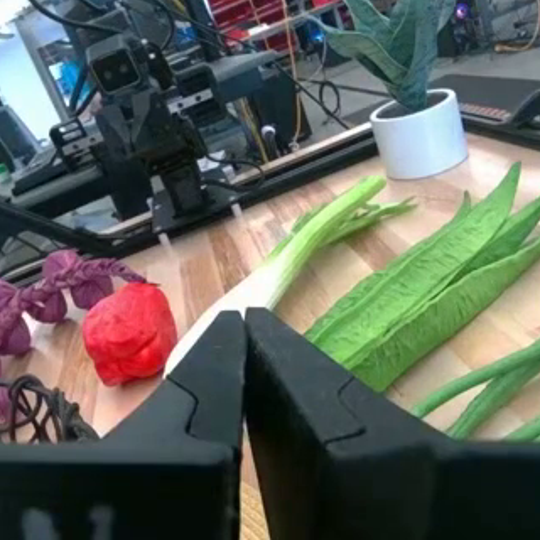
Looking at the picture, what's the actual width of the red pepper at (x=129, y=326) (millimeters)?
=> 77 millimeters
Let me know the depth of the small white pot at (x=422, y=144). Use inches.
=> 24.3 inches
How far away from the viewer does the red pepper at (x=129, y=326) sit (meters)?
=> 0.449 meters
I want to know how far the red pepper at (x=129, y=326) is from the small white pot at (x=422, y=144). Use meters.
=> 0.400 meters
